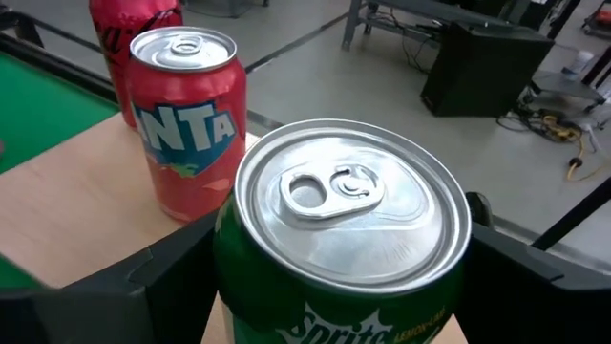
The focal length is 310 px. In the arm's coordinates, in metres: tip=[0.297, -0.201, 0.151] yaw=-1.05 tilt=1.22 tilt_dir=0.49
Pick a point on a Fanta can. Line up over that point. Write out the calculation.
Fanta can: at (186, 120)
Spot straight below the gripper: (333, 223)
Offset right in the picture ≈ -0.072 m
Offset up in the picture ≈ 0.068 m
Picture right, in the arm's axes = (cos(yaw), sin(yaw)) = (cos(-1.05), sin(-1.05)) = (0.498, -0.867)
Picture up, in the arm's axes = (-sin(yaw), cos(yaw)) = (0.867, 0.498)
Move = offset right · picture right + offset up · picture up = -0.072 · (0.498, -0.867) + 0.068 · (0.867, 0.498) = (0.023, 0.096) m
Goal = tip + move = (0.297, -0.201) + (0.023, 0.096) = (0.320, -0.105) m
Distance to move = √(0.023² + 0.096²) = 0.099 m
Lined up before the move (within 0.02 m)? 0.099 ≥ 0.02, so no
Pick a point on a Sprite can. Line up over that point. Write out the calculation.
Sprite can: at (345, 238)
Spot straight below the gripper: (333, 223)
Offset right in the picture ≈ -0.005 m (measured in the arm's xy plane; from this camera angle, the point appears right of the landing spot)
Offset up in the picture ≈ -0.028 m
Picture right, in the arm's axes = (cos(yaw), sin(yaw)) = (cos(-1.05), sin(-1.05)) = (0.498, -0.867)
Picture up, in the arm's axes = (-sin(yaw), cos(yaw)) = (0.867, 0.498)
Move = offset right · picture right + offset up · picture up = -0.005 · (0.498, -0.867) + (-0.028) · (0.867, 0.498) = (-0.027, -0.010) m
Goal = tip + move = (0.297, -0.201) + (-0.027, -0.010) = (0.270, -0.211) m
Distance to move = √((-0.027)² + (-0.010)²) = 0.029 m
Lined up before the move (within 0.02 m)? 0.029 ≥ 0.02, so no
